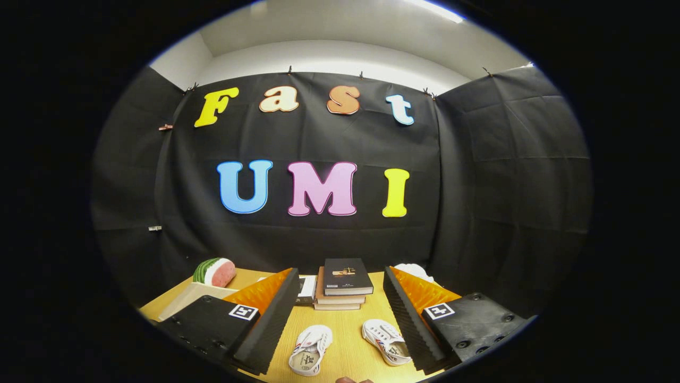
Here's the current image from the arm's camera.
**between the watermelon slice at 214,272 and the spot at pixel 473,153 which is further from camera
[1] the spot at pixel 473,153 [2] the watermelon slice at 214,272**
[1] the spot at pixel 473,153

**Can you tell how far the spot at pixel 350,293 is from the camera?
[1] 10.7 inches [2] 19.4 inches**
[2] 19.4 inches

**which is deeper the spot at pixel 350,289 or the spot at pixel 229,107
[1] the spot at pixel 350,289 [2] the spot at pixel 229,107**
[2] the spot at pixel 229,107

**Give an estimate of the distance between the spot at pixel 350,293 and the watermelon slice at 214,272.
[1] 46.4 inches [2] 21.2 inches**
[2] 21.2 inches

